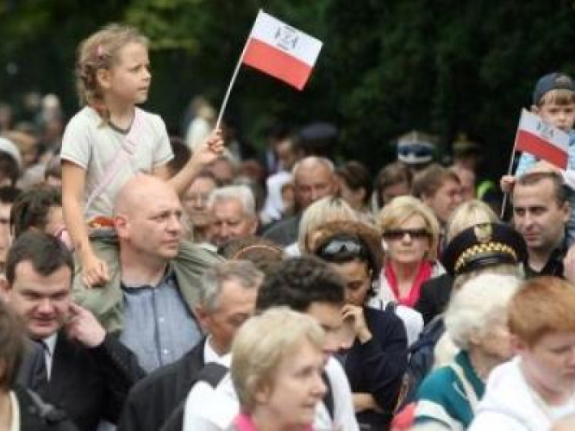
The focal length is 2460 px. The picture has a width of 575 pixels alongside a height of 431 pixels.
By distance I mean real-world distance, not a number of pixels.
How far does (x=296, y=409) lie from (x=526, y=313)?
0.96 meters

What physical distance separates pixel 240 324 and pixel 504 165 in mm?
11883

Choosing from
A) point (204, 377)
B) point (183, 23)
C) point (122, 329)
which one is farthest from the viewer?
point (183, 23)

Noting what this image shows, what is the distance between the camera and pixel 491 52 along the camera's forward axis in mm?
20729

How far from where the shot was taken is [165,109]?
42569 millimetres

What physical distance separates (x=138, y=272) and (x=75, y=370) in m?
0.76

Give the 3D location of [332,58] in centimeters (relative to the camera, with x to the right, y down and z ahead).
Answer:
(44, -153, 2394)

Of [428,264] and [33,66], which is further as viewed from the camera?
[33,66]

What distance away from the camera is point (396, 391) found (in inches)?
455

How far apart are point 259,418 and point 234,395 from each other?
39cm

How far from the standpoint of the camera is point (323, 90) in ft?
84.9

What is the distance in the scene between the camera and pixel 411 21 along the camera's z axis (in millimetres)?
22075

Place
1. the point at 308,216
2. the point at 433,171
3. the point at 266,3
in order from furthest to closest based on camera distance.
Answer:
the point at 266,3
the point at 433,171
the point at 308,216

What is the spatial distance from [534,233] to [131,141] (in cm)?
224

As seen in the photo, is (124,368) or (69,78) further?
(69,78)

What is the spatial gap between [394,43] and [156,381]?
40.7ft

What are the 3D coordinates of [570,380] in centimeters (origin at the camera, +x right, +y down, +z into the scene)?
(101, 59, 882)

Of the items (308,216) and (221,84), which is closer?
(308,216)

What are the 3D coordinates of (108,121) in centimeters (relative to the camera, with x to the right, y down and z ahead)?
(-89, -47, 1224)

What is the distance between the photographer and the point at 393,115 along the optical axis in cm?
2292

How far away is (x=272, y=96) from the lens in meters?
27.4

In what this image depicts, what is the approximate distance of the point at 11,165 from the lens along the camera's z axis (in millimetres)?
17772

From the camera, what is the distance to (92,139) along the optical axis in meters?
12.2
